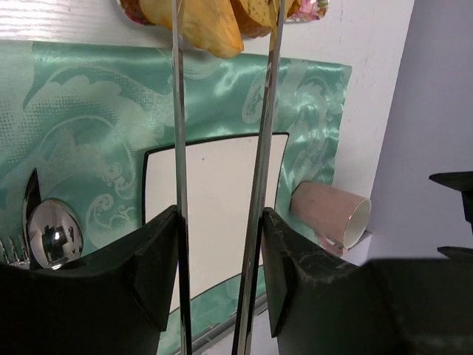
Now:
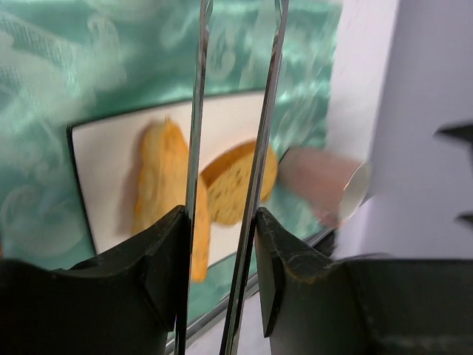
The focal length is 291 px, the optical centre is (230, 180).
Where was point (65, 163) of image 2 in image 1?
[135, 179]
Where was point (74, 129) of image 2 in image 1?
[150, 154]
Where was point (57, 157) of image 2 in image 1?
[131, 174]
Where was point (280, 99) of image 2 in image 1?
[297, 140]
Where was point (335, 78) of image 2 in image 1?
[343, 125]
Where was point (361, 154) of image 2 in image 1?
[364, 191]
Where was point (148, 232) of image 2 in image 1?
on the gripper
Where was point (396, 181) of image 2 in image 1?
[395, 220]
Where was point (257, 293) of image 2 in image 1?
[263, 311]
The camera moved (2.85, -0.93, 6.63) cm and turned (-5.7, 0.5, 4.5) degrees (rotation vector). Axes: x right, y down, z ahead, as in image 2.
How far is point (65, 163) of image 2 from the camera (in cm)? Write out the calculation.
In image 1: (135, 179)
Lens distortion: small
Corrected for the turn = (135, 179) rotated by (5.7, -0.5, -4.5) degrees = (131, 158)
Parallax in x = 131 − 65 = 66 px
Pixels from centre = 131 − 230 = -99 px
Depth = (focal length × move right − pixels from centre × move ahead) / parallax = (291 × 2.85 − (-99) × 6.63) / 66 = (829.35 − (-656.37)) / 66 = 1485.72 / 66 = 22.5 cm
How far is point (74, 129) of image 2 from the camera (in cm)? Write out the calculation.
In image 1: (150, 154)
Lens distortion: small
Corrected for the turn = (150, 154) rotated by (5.7, -0.5, -4.5) degrees = (143, 131)
Parallax in x = 143 − 74 = 69 px
Pixels from centre = 143 − 230 = -87 px
Depth = (focal length × move right − pixels from centre × move ahead) / parallax = (291 × 2.85 − (-87) × 6.63) / 69 = (829.35 − (-576.81)) / 69 = 1406.16 / 69 = 20.4 cm
